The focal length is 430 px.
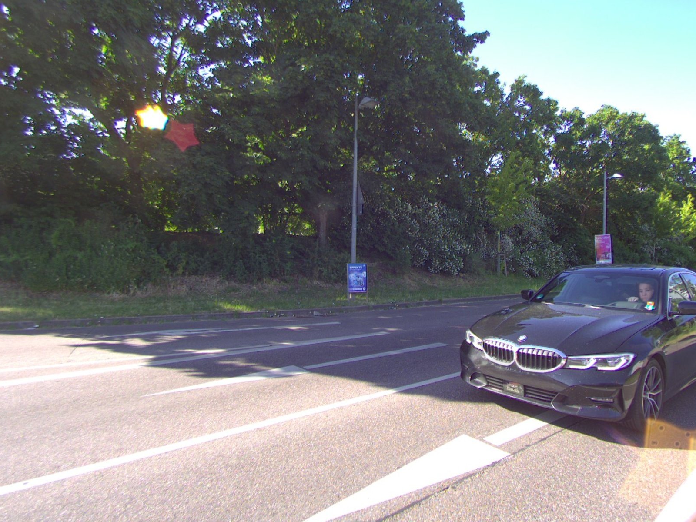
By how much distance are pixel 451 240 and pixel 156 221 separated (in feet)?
44.2

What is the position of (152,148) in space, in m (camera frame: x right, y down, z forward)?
(-5.36, -2.97, 12.00)

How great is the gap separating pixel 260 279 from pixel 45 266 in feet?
19.3

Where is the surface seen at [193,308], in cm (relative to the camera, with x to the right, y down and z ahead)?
(-386, 113, 1096)

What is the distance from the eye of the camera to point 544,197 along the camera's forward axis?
1181 inches

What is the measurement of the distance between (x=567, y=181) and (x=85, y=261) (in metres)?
30.2

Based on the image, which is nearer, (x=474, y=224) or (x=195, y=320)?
(x=195, y=320)

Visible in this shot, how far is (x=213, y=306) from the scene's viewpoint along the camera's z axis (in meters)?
11.4

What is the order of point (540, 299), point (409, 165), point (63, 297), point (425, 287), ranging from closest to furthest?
point (540, 299)
point (63, 297)
point (409, 165)
point (425, 287)

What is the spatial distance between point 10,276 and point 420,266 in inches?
596

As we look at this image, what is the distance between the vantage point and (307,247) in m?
16.1

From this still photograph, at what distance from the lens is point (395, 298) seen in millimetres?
14179

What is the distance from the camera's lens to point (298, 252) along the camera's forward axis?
17.1 metres

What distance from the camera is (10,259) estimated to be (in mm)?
11456

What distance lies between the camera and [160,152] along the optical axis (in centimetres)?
1154

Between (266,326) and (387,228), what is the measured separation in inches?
439

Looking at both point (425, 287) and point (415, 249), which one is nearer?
point (425, 287)

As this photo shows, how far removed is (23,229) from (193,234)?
513 centimetres

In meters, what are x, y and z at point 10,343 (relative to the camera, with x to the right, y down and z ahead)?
(-5.64, 1.34, 7.44)

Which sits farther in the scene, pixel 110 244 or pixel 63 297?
pixel 110 244

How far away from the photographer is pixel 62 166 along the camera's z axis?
589 inches

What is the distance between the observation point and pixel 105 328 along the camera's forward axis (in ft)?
29.9

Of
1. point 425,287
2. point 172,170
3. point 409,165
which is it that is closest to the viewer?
point 172,170
